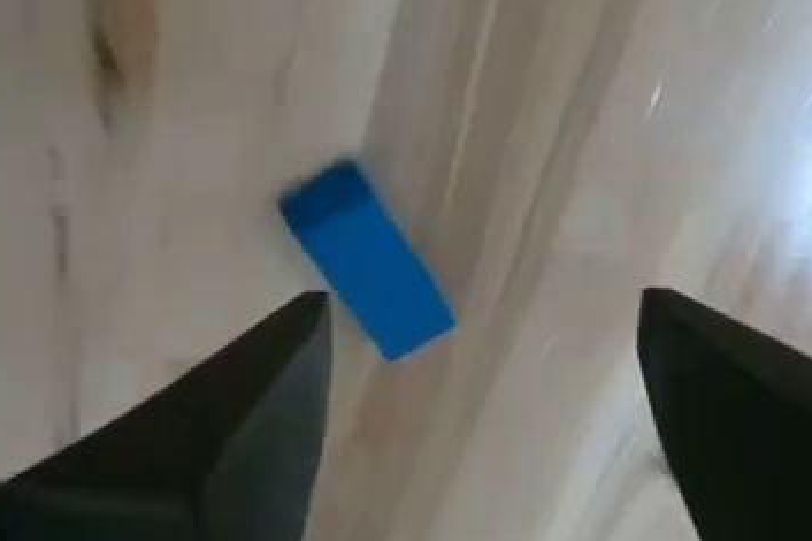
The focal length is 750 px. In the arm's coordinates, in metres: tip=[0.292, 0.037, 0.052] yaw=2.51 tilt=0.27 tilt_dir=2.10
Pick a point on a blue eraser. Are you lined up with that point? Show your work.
Blue eraser: pixel (336, 219)
Going straight down, the gripper lands at: (400, 145)
Error right in the picture ~ -0.015 m
Error up in the picture ~ -0.016 m
Picture right, in the arm's axes = (cos(yaw), sin(yaw)) = (cos(2.51), sin(2.51)) = (-0.807, 0.590)
Picture up, in the arm's axes = (-sin(yaw), cos(yaw)) = (-0.590, -0.807)
Move = error right * picture right + error up * picture up = -0.015 * (-0.807, 0.590) + (-0.016) * (-0.590, -0.807) = (0.022, 0.004) m
Goal = tip + move = (0.292, 0.037) + (0.022, 0.004) = (0.314, 0.041) m
Length of the move = sqrt(0.022**2 + 0.004**2) = 0.022 m
Lined up (within 0.02 m)? 0.022 >= 0.02, so no
